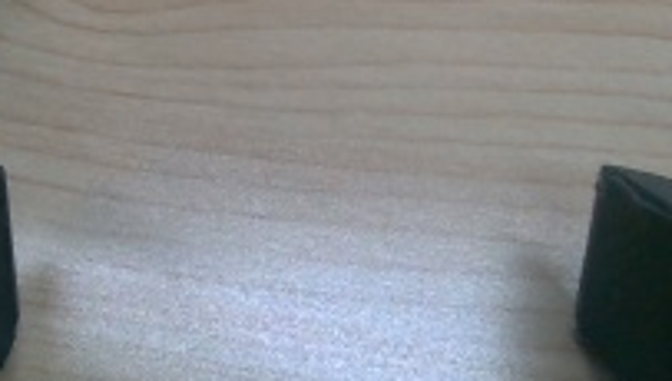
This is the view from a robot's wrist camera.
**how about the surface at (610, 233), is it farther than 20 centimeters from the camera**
no

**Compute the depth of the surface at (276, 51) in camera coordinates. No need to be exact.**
12 centimeters

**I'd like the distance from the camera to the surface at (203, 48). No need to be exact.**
12 centimeters

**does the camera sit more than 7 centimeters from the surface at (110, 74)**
yes

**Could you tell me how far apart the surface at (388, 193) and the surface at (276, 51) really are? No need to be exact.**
3 centimeters

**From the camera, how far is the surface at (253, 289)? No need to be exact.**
11 centimeters

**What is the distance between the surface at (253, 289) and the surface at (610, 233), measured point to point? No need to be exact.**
5 centimeters

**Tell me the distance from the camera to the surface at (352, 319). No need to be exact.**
11 centimeters

